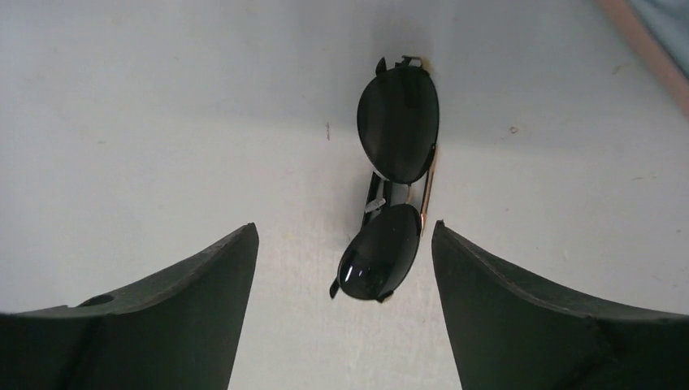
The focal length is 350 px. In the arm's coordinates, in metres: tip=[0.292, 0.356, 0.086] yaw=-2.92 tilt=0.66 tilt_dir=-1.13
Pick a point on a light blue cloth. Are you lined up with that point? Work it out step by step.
Light blue cloth: pixel (659, 22)
Spot straight below the gripper: (363, 194)
Gap right in the picture ~ 0.137 m
Gap up in the picture ~ 0.091 m
Picture right, in the arm's axes = (cos(yaw), sin(yaw)) = (cos(-2.92), sin(-2.92)) = (-0.976, -0.220)
Picture up, in the arm's axes = (-sin(yaw), cos(yaw)) = (0.220, -0.976)
Move = gap right * picture right + gap up * picture up = 0.137 * (-0.976, -0.220) + 0.091 * (0.220, -0.976) = (-0.114, -0.119) m
New position = tip + move = (0.292, 0.356) + (-0.114, -0.119) = (0.178, 0.237) m
Distance to move = sqrt((-0.114)**2 + (-0.119)**2) = 0.165 m
Lined up (within 0.02 m)? 0.165 >= 0.02, so no
